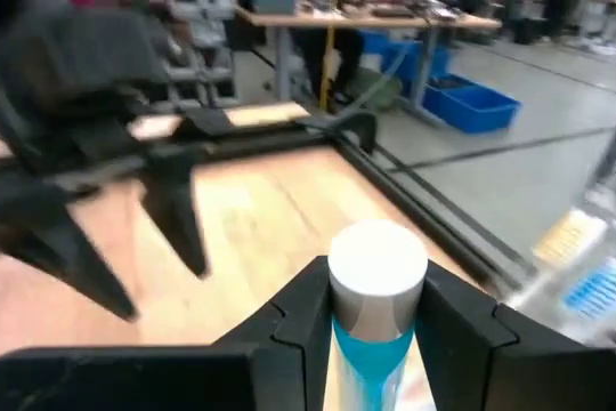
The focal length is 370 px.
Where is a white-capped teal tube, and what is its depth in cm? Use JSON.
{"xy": [379, 257], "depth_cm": 8.6}
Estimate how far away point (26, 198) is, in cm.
15.8
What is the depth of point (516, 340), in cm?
5.9
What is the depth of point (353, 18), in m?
2.123
